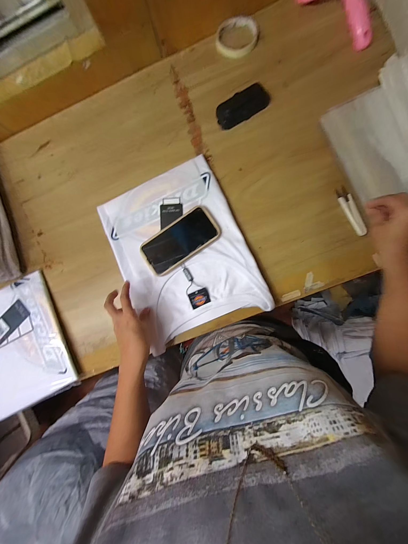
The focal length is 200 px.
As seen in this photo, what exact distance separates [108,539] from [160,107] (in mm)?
653

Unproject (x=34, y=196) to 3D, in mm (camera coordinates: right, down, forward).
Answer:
(-411, -183, 478)

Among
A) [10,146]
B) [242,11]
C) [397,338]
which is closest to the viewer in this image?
[397,338]

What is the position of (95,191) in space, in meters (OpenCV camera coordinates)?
(-0.249, -0.184, 0.452)

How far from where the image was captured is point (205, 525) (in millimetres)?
138

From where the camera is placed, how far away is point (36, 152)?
488mm

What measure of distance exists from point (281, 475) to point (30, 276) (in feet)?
1.87

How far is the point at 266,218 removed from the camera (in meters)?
0.40

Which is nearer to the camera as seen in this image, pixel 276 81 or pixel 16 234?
pixel 276 81

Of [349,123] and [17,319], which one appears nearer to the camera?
[349,123]

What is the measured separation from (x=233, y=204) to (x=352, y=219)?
0.23 metres

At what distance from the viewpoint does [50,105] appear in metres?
0.48

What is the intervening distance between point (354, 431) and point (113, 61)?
0.71m

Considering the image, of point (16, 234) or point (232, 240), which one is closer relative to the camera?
point (232, 240)

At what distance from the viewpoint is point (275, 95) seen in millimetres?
414

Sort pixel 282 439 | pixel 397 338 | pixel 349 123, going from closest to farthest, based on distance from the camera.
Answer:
pixel 282 439 → pixel 397 338 → pixel 349 123

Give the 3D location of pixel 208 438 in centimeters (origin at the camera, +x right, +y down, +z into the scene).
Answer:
(0.4, 15.6, 18.5)

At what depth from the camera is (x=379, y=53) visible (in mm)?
386

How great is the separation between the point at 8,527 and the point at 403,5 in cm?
143.7

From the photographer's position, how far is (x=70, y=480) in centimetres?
48.7

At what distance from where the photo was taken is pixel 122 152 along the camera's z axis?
453 millimetres

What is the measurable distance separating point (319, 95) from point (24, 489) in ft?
3.79

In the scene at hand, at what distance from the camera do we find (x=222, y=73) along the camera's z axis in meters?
0.43
